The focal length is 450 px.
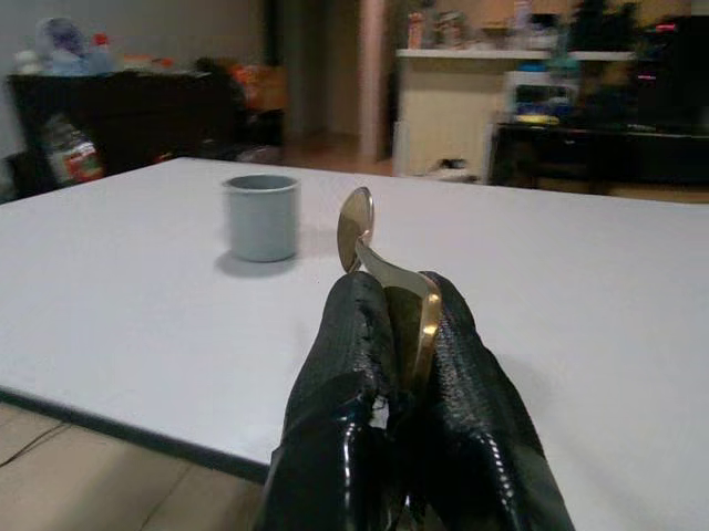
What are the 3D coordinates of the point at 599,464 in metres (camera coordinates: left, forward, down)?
(-0.127, 0.233, 0.106)

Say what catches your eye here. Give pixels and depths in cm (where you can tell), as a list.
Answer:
- spoon (352, 235)
- cup (261, 218): 43.2 cm

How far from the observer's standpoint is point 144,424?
25.1cm

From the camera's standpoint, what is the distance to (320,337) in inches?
2.75

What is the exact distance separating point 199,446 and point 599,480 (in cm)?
20.6

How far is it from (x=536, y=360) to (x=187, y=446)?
0.230 metres

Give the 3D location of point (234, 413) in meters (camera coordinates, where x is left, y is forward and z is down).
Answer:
(0.071, 0.262, 0.089)

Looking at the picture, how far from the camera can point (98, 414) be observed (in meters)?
0.255

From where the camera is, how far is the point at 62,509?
0.824 m

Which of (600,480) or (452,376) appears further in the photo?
(600,480)

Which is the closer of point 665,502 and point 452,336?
point 452,336

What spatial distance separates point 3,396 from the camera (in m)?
0.272

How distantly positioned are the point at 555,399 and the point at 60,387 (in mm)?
307

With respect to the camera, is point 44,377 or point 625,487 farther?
point 44,377

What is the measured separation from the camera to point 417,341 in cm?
6.8

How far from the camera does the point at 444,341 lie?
68 mm

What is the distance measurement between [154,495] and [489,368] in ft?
3.242

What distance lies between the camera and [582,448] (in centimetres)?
24.1
